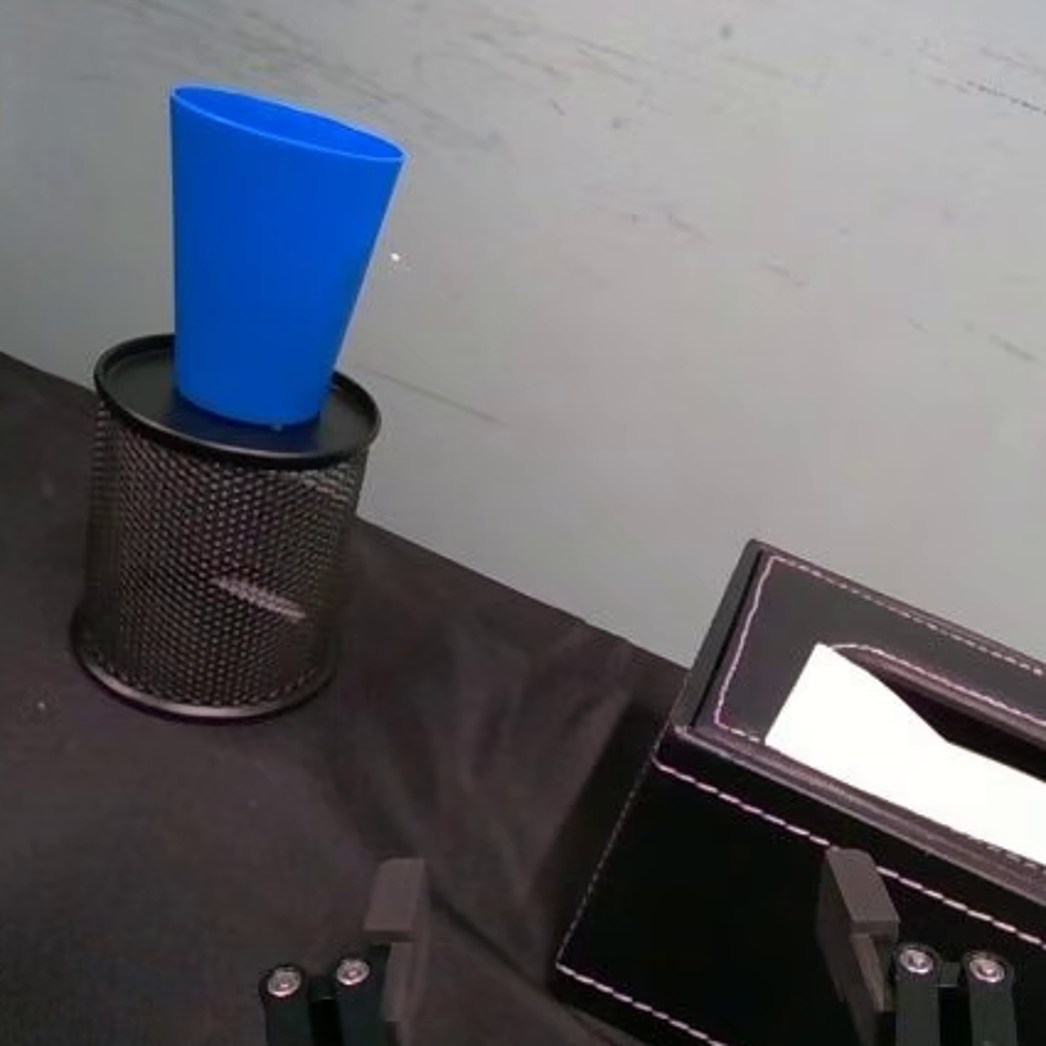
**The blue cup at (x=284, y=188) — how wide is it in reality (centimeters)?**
Close to 5.0 centimeters.

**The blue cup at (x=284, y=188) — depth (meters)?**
That's 0.244 meters.

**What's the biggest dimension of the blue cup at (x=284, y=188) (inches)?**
It comes to about 3.7 inches.

